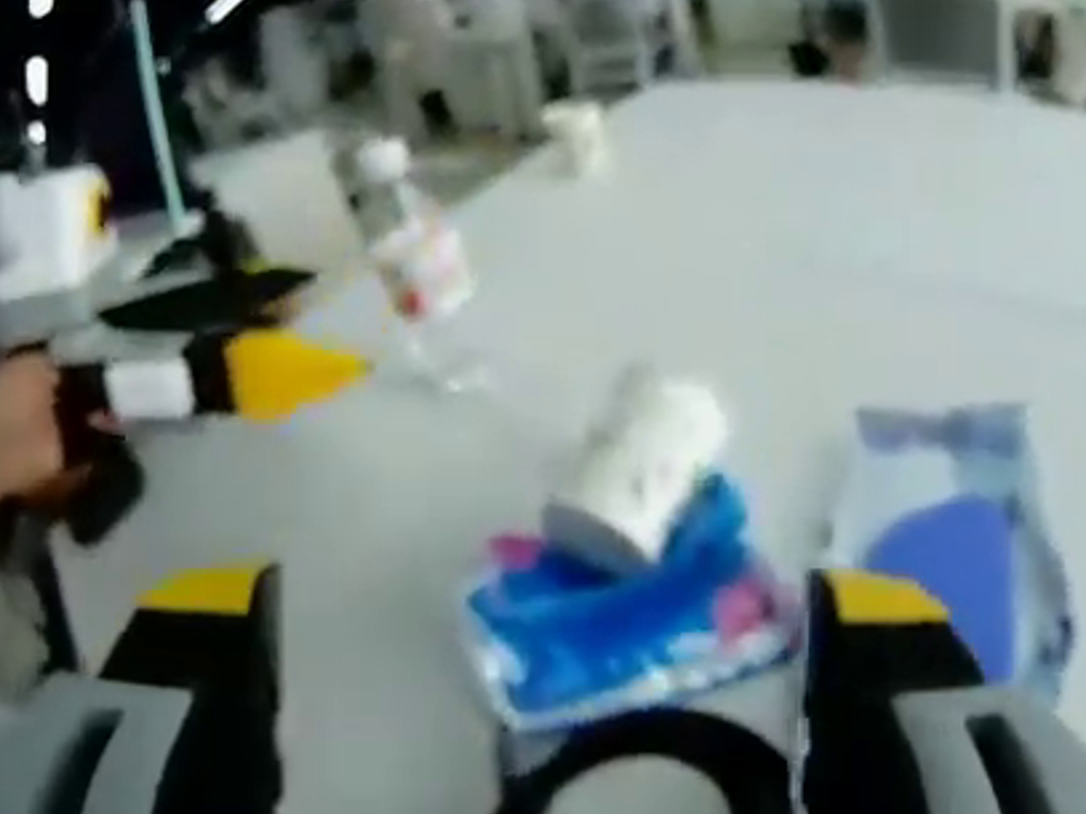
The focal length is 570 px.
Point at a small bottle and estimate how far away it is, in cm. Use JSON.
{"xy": [417, 257], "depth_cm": 34.2}
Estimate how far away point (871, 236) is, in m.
0.418
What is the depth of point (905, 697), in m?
0.053
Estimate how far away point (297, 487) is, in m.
0.357
